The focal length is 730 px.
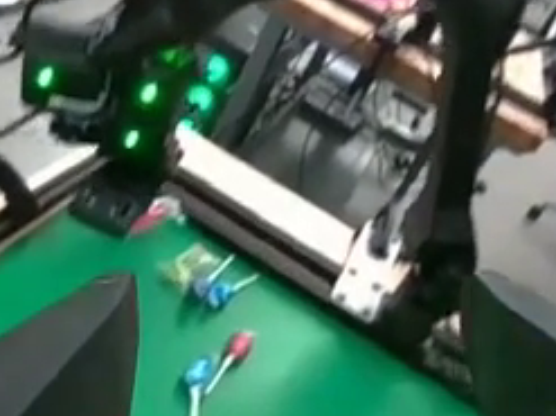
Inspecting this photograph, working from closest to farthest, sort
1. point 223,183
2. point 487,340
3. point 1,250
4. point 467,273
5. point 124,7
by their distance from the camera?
point 487,340 < point 124,7 < point 1,250 < point 467,273 < point 223,183

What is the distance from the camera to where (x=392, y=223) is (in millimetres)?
940

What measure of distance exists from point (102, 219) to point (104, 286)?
0.54 m

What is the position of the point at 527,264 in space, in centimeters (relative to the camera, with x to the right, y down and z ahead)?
(100.3, 22.3, 299.9)

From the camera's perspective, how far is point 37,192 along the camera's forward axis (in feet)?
2.29

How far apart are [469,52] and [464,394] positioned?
362mm

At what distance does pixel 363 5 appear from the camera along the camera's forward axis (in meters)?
1.91

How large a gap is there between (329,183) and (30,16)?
84.64 inches

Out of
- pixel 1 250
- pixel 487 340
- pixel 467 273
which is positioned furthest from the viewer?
pixel 467 273

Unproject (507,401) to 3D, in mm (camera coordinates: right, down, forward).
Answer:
(29, 24, 94)

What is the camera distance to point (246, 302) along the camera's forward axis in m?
0.74

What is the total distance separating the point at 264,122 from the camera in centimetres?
269.6

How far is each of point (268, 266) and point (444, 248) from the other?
7.52 inches

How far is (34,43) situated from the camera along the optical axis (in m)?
0.56

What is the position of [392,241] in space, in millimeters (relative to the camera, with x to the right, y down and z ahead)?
(141, 41, 915)

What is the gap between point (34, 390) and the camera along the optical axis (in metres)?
0.07

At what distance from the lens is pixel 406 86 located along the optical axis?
1778 millimetres

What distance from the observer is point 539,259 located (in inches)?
120.92

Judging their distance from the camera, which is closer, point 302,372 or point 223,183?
point 302,372

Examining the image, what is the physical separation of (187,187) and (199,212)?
0.142 ft

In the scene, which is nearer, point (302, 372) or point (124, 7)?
point (124, 7)

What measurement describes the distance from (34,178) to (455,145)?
403 millimetres
